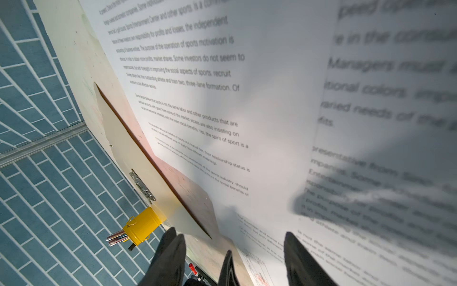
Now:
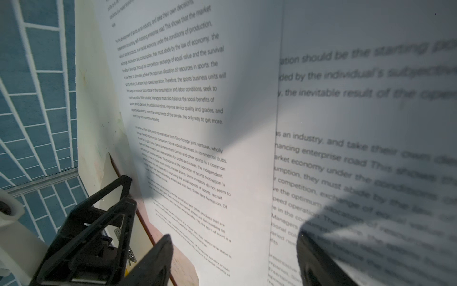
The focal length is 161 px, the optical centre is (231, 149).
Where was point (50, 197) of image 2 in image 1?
[68, 151]
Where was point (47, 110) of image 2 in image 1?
[16, 42]
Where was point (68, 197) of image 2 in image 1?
[85, 150]
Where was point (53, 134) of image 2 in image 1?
[42, 79]
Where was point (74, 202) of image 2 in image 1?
[92, 155]
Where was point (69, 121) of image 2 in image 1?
[51, 60]
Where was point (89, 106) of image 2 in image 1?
[53, 21]
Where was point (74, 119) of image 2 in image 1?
[56, 58]
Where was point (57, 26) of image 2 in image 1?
out of view
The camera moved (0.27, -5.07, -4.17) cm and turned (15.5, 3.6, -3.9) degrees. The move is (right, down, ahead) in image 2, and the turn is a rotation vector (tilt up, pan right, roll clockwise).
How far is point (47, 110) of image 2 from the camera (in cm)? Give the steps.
In image 1: (16, 42)
Lens distortion: small, but non-square pixels can throw off triangulation
Estimated depth ≈ 37.3 cm
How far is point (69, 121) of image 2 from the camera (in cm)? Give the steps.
In image 1: (51, 60)
Lens distortion: small, but non-square pixels can throw off triangulation
Estimated depth ≈ 44.3 cm
